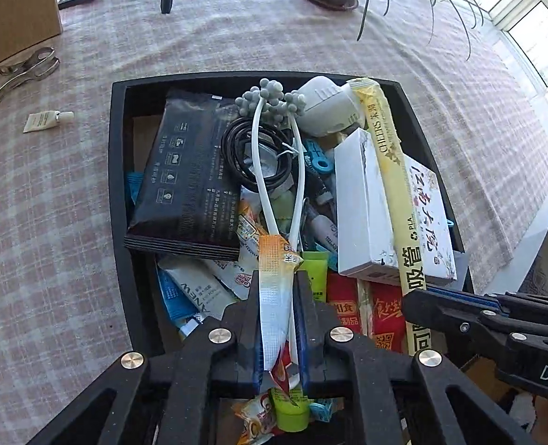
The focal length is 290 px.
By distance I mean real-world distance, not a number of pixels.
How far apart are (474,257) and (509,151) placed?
326 mm

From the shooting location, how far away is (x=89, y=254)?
0.209 meters

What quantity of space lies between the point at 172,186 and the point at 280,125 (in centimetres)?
9.9

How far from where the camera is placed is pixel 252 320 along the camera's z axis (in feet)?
0.270

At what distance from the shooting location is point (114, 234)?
0.178 metres

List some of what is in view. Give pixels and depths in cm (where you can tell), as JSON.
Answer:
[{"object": "coiled black cable", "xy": [231, 163]}, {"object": "orange-and-white sachet", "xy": [274, 289]}, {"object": "small tube", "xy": [47, 120], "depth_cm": 21.4}, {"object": "checked tablecloth", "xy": [29, 191]}, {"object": "black tray", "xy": [117, 177], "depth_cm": 18.8}, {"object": "straw pack", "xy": [393, 186], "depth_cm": 17.7}]

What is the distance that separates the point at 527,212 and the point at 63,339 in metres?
0.742

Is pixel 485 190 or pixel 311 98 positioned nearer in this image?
pixel 311 98

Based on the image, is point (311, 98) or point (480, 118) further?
point (480, 118)

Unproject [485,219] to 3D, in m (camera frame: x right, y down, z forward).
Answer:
(0.328, 0.001, 0.357)

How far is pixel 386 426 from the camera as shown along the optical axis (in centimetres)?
4.3

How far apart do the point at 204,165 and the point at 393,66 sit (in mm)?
377

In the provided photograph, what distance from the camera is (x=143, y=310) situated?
0.577 ft

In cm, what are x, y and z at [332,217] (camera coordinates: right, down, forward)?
(5.2, -0.5, 25.2)

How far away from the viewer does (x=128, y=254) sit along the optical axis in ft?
0.581

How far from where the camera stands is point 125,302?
0.169 metres

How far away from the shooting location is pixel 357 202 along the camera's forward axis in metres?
0.207

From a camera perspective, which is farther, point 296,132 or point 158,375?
point 296,132
